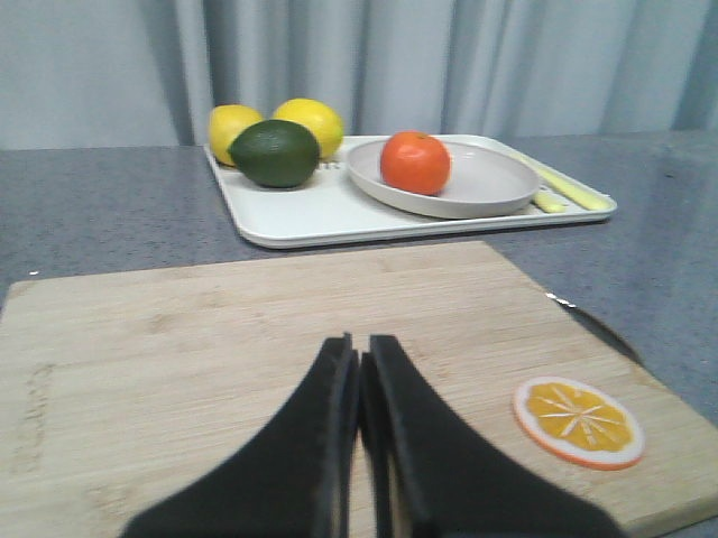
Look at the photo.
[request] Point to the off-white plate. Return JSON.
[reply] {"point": [494, 186]}
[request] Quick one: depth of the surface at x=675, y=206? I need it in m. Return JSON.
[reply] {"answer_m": 0.608}
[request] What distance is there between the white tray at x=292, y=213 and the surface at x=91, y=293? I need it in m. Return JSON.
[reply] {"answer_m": 0.202}
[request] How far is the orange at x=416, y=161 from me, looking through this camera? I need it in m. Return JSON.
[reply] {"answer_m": 0.516}
